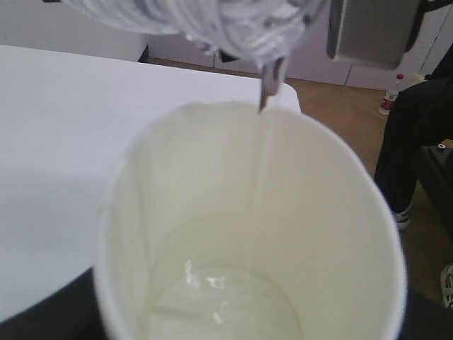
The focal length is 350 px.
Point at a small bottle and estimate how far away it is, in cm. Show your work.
Position in the image: (383, 110)
Edges: (382, 113), (401, 74)
Apparent span = sqrt((401 - 382)**2 + (113 - 74)**2) = 43 px
Real span ~ 23.6 cm
Depth = focal length * real span / apparent span = 350 * 23.6 / 43 = 192.1 cm
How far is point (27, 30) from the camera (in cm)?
84.5
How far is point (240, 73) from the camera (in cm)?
224.5
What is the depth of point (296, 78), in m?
2.215
